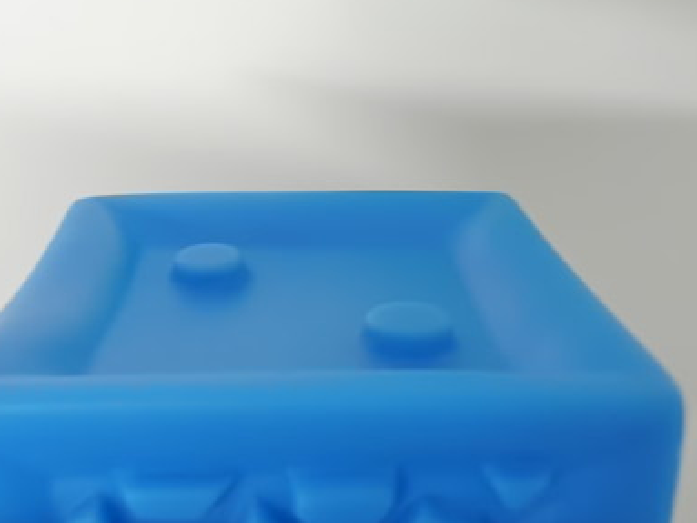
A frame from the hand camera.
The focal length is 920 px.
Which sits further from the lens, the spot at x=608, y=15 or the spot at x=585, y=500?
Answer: the spot at x=608, y=15
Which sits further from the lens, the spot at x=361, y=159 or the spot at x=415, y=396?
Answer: the spot at x=361, y=159
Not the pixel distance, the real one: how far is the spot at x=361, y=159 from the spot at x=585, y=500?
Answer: That's roughly 122 millimetres.
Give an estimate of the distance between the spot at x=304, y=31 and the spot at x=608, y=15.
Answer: Roughly 59 millimetres in a straight line.
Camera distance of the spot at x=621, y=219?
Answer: Around 194 millimetres.
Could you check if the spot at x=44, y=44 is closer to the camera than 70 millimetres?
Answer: No.
